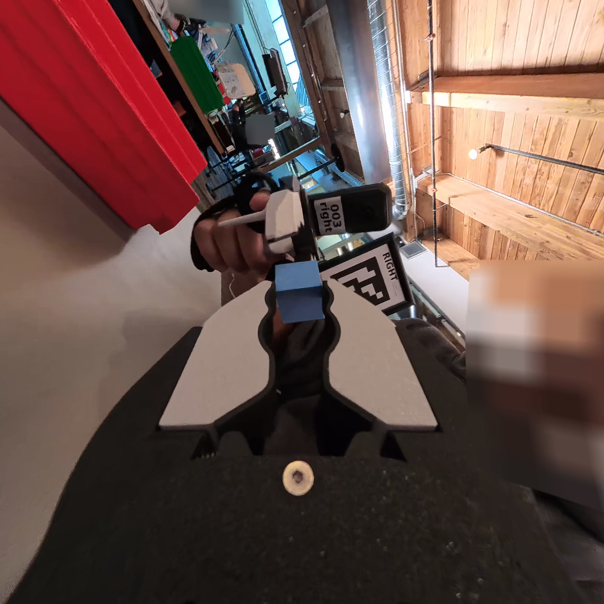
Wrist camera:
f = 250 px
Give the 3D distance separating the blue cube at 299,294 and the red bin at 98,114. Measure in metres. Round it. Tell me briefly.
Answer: Straight line: 0.3 m.
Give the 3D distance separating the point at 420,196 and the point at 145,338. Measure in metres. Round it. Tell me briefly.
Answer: Straight line: 5.2 m.
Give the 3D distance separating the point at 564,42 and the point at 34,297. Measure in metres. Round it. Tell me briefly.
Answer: Straight line: 3.6 m.
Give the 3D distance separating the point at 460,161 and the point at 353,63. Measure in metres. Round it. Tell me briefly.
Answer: Straight line: 2.0 m.
